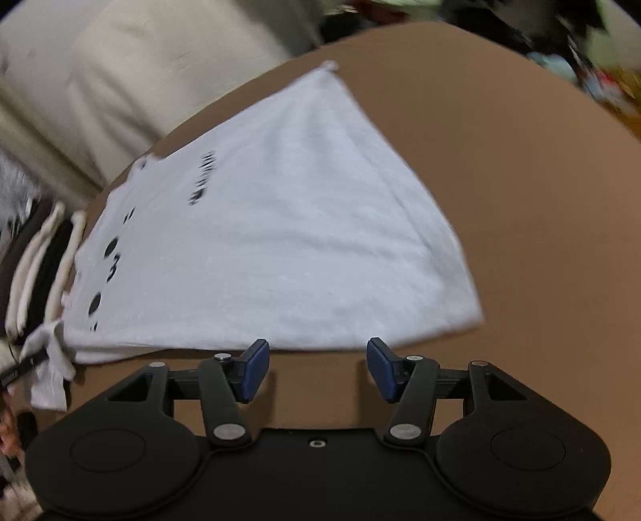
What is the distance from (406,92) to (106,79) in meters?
1.004

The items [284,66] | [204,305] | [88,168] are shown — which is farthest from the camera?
[88,168]

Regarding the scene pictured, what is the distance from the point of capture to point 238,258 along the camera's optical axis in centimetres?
28.7

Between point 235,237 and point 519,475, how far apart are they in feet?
1.006

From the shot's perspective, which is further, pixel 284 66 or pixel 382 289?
pixel 284 66

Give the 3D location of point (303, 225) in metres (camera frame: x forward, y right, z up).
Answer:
(0.269, -0.010, 0.047)

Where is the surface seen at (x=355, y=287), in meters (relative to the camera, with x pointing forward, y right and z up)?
(0.216, 0.030, -0.008)

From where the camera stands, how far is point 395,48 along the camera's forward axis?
0.425 meters

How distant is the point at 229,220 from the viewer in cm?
32.7

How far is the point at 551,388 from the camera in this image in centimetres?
12.3

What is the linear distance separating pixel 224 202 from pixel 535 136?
36.3 cm

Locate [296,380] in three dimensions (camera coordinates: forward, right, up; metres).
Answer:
(0.200, -0.013, -0.073)

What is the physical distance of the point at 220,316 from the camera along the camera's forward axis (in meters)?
0.260

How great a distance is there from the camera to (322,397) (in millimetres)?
186

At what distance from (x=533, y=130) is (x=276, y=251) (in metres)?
0.292

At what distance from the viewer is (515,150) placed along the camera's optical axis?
0.701 ft

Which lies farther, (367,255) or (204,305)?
(204,305)

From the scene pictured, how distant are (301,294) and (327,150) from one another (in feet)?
0.572

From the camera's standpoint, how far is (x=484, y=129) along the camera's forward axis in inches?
9.49

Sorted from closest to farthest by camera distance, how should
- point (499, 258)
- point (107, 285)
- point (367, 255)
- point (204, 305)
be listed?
point (499, 258), point (367, 255), point (204, 305), point (107, 285)

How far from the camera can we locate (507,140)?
0.223 meters

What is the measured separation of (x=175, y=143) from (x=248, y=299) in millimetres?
579

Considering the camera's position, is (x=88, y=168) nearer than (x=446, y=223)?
No
